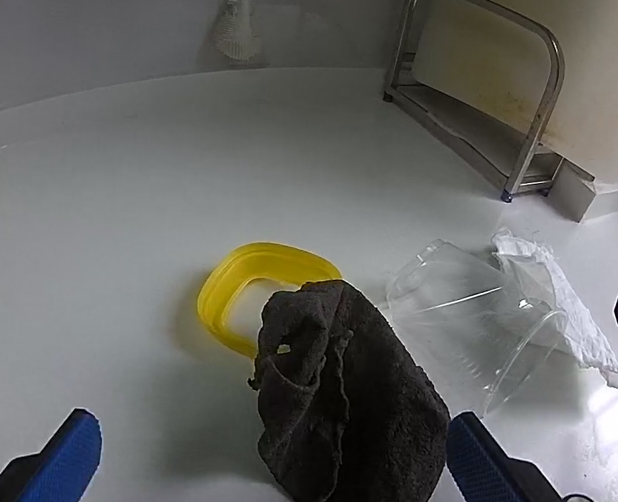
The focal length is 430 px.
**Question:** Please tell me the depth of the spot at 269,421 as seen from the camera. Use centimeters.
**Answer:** 14.9 cm.

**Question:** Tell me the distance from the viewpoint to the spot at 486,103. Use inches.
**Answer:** That's 15.3 in.

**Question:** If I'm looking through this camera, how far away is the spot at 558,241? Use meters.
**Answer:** Maybe 0.359 m.

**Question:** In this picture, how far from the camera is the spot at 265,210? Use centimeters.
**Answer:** It's 31.5 cm away.

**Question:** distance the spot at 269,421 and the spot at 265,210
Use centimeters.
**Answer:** Looks like 19.0 cm.

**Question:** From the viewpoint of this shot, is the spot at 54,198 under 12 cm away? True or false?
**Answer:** false

